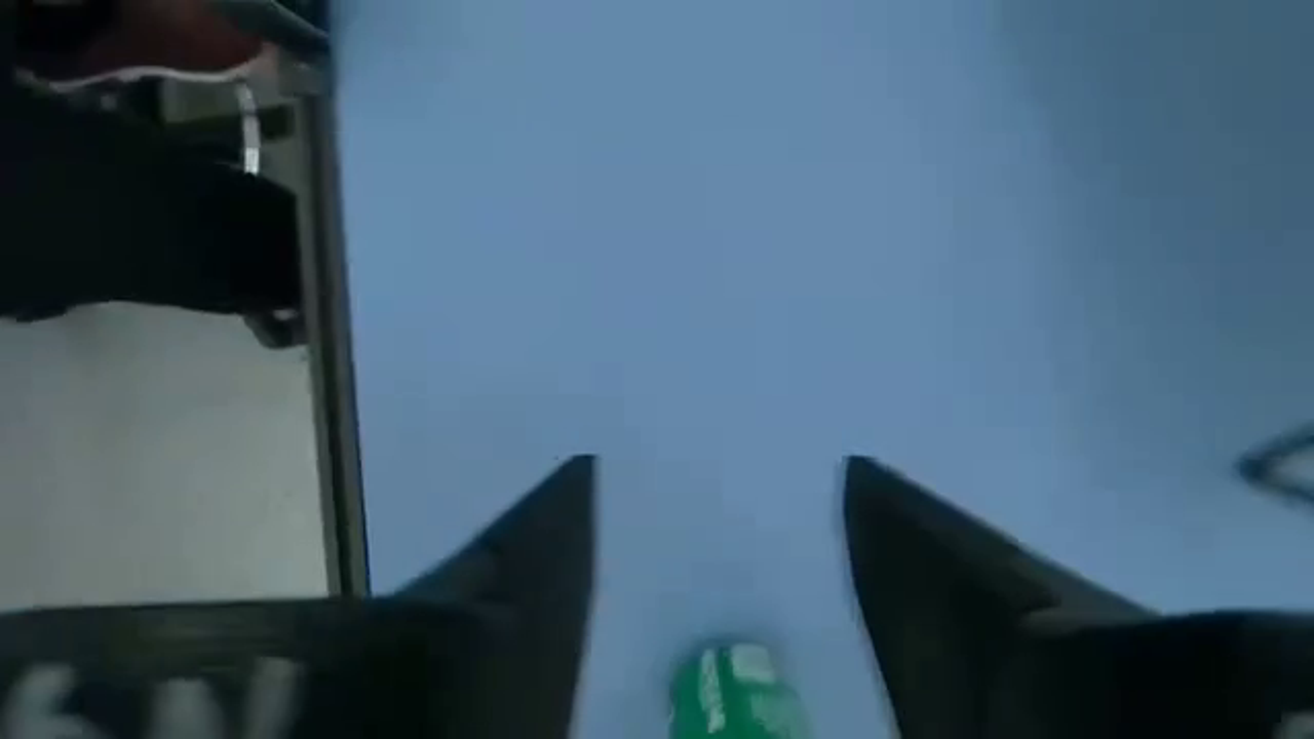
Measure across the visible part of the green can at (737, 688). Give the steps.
Real size ~ 5.1 cm
Edge pixels: (670, 688), (791, 688)
Size in pixels = 791 - 670 = 121 px
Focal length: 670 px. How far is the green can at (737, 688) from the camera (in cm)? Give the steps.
Depth = focal length * real size / size in pixels = 670 * 5.1 / 121 = 28.2 cm
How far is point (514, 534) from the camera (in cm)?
7.5
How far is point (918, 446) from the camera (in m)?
0.29
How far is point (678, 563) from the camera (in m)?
0.29
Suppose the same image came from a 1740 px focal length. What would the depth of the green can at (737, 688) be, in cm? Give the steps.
Depth = focal length * real size / size in pixels = 1740 * 5.1 / 121 = 73.3 cm
